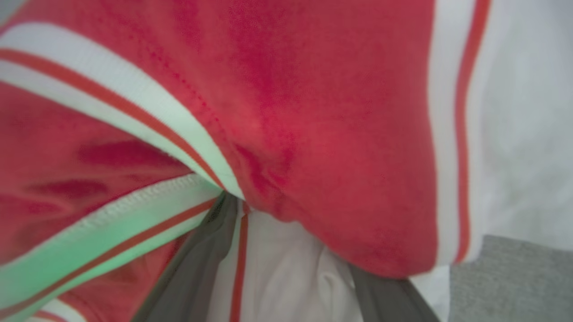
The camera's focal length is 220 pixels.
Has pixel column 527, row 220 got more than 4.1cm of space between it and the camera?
Yes.
